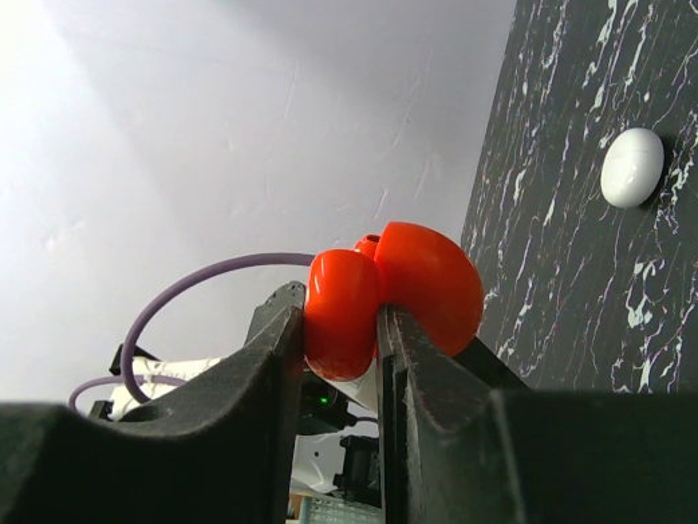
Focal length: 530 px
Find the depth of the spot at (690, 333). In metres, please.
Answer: I'd estimate 0.251 metres.
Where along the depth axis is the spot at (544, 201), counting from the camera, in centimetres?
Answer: The camera is 49.8 centimetres from the spot at (544, 201).
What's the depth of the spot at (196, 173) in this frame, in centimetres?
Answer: Roughly 90.9 centimetres.
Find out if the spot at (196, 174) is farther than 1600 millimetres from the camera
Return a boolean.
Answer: false
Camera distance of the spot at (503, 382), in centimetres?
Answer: It's about 31.1 centimetres away.
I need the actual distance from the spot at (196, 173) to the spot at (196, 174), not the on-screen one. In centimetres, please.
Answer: ~0.2 centimetres
